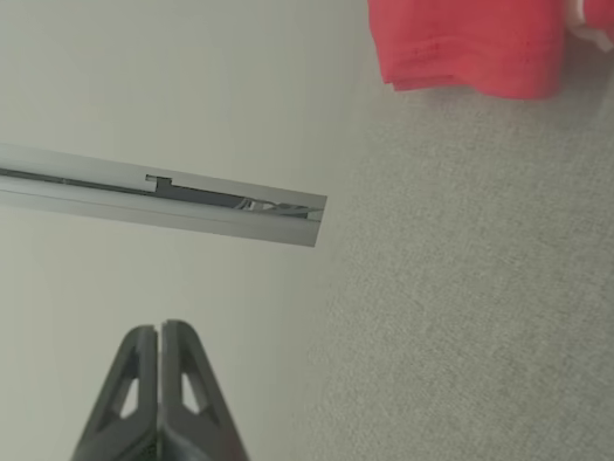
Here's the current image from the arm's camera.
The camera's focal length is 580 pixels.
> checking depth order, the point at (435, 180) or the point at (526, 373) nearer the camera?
The point at (526, 373).
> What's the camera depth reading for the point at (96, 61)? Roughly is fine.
Approx. 0.66 meters.
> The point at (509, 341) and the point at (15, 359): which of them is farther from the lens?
The point at (15, 359).
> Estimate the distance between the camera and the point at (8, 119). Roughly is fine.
Approx. 0.65 meters.
